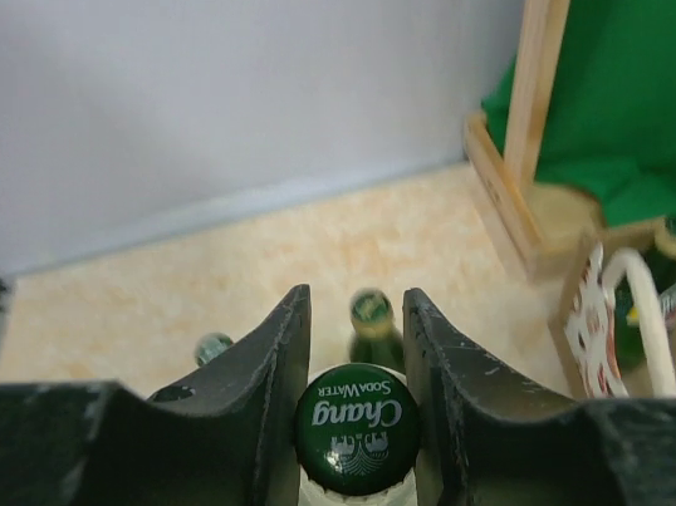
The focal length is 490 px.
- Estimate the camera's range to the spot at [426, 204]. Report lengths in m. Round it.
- It's about 0.61 meters away.
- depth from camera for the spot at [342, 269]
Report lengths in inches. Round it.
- 22 inches.
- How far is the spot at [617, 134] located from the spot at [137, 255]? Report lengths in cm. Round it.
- About 58 centimeters apart.
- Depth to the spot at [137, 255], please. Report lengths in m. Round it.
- Somewhere near 0.62 meters.
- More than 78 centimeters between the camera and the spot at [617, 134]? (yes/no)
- no
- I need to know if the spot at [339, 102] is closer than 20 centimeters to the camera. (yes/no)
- no
